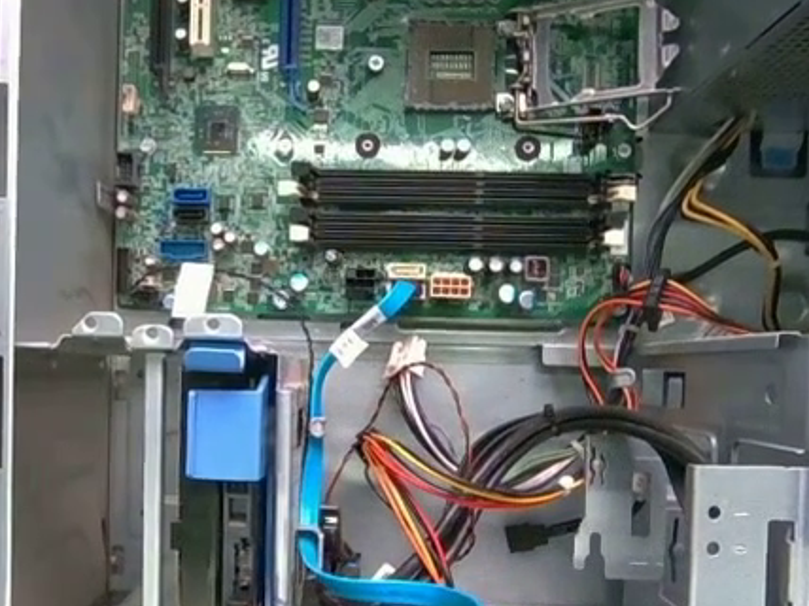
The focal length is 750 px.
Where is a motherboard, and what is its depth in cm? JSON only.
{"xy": [344, 87], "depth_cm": 34.9}
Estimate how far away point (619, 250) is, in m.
0.344
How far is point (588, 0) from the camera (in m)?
0.329
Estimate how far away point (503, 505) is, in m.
0.294
